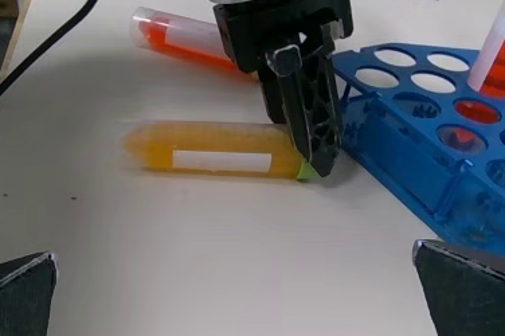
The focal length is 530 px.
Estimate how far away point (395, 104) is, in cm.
30.5
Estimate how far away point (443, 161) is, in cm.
28.2
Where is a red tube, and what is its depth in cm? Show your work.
Pixel: (181, 39)
Edges: (181, 58), (192, 19)
Span in pixels = √((192 − 181)² + (58 − 19)²) = 41 px
Real span ≈ 2.9 cm
Depth = focal length × real span / span in pixels = 530 × 2.9 / 41 = 37.5 cm
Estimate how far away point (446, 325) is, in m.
0.089
